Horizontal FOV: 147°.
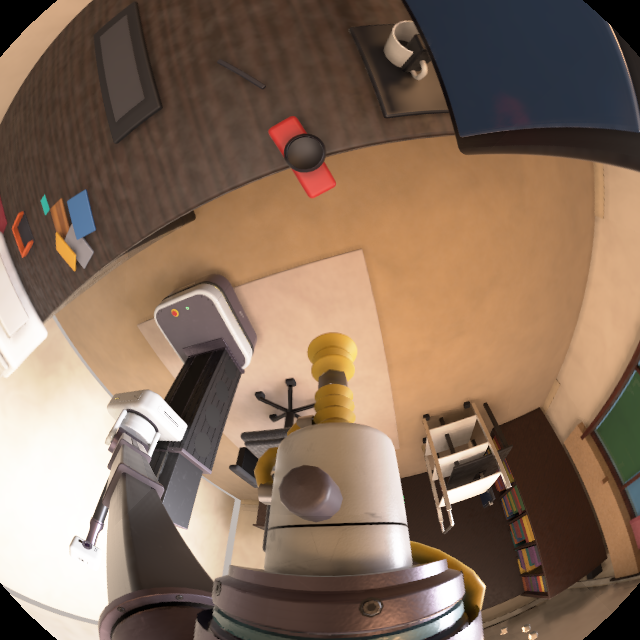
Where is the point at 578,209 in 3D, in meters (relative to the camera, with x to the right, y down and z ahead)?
(1.916, -0.819, 0.992)

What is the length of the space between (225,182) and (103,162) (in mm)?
387

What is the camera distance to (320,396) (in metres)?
0.096

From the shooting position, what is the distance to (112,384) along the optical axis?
1.990 meters

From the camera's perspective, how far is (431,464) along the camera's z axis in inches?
107.37

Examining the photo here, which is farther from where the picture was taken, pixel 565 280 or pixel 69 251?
pixel 565 280

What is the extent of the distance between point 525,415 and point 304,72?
11.947ft

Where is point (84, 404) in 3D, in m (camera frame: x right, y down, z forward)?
(-2.548, 0.914, 1.728)

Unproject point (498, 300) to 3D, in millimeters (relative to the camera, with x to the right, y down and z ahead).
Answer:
(1244, -136, 1428)

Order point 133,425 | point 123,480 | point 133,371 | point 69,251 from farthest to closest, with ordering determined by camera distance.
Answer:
point 133,371
point 133,425
point 69,251
point 123,480

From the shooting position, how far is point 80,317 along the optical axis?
1.535 meters

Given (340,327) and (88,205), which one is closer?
(88,205)

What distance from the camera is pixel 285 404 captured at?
194.0cm

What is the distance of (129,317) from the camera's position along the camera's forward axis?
1.530 m

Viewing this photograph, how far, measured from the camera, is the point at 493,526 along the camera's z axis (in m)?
1.789

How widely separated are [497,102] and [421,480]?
379.9 cm

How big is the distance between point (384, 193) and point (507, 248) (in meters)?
0.892

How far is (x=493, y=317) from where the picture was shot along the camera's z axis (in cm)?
150.2

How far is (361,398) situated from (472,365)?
37.65 inches

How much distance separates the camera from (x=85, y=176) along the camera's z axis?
0.386 metres

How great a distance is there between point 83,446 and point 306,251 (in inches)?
116.13

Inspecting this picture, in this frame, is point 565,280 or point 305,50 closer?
point 305,50

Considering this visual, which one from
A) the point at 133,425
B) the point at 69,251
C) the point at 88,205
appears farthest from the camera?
the point at 133,425
